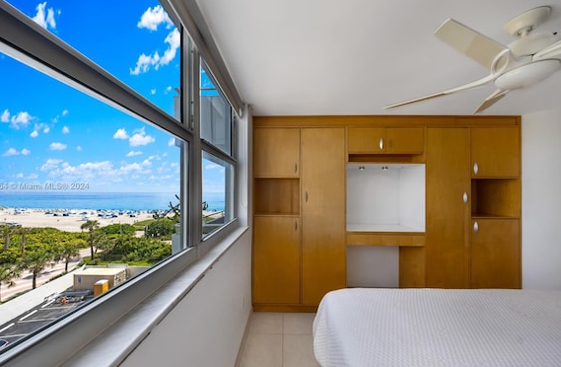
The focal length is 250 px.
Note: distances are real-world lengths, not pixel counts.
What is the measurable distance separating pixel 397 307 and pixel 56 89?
192cm

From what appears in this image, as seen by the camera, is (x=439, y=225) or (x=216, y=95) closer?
(x=216, y=95)

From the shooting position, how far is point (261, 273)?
290 cm

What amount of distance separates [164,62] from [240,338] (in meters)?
2.16

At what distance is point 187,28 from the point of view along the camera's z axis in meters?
1.19

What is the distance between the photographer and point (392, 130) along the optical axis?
293 cm

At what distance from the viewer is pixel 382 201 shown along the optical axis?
3.37 meters

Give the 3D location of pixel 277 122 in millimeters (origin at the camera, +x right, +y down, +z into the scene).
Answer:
(-36, -731, 2968)

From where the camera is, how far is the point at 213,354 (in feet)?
4.40

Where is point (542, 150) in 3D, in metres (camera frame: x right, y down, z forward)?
(2.95, -0.37, 2.79)

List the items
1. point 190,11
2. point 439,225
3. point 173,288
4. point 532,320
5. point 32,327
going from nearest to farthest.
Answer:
point 32,327 → point 173,288 → point 190,11 → point 532,320 → point 439,225

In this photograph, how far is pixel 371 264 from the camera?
333cm

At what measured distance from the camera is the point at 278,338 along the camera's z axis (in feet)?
7.83

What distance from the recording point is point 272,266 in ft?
9.54

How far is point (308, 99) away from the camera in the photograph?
242cm

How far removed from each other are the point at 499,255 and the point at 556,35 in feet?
8.04

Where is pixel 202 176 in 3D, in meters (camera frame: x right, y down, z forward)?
(-0.47, -0.04, 1.48)

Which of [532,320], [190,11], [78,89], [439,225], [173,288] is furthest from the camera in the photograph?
[439,225]

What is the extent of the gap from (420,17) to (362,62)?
1.53 feet

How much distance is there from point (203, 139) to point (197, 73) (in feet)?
1.19

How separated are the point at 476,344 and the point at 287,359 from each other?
1.46m

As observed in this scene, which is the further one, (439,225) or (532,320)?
(439,225)

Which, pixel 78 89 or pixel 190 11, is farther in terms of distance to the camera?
pixel 190 11
